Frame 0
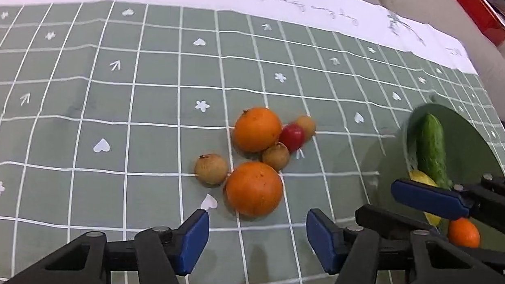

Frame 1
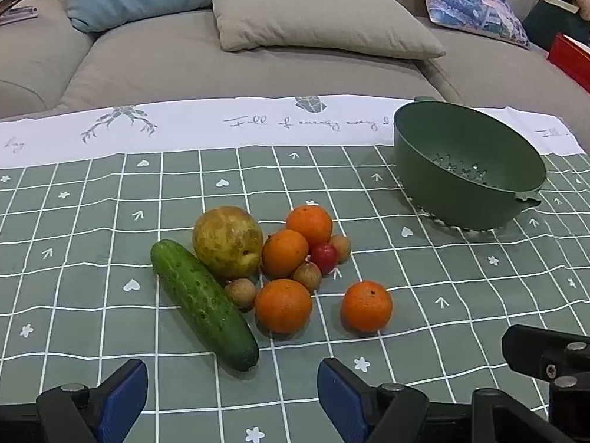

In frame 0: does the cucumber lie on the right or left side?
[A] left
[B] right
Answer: [B] right
